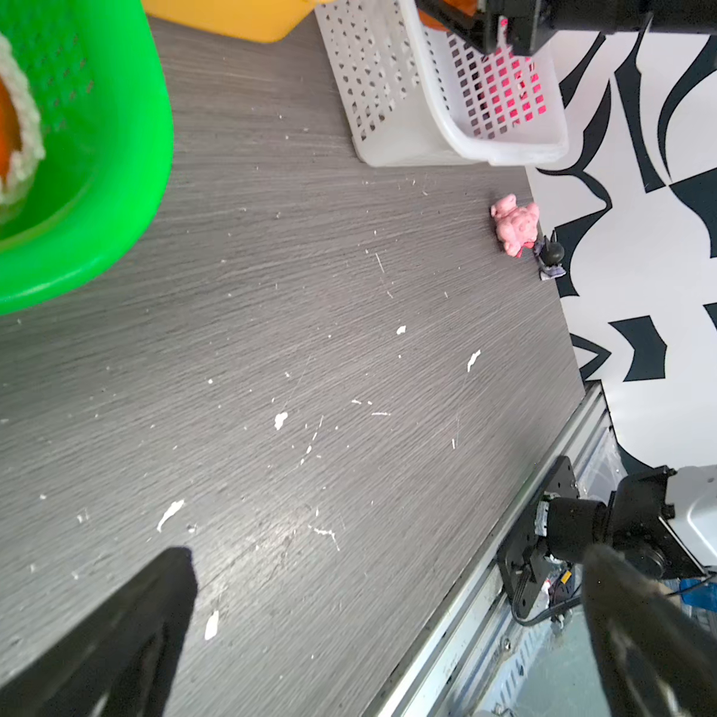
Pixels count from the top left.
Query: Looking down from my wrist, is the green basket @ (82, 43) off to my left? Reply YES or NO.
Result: YES
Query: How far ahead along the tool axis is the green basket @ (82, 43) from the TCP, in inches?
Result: Roughly 3.7 inches.
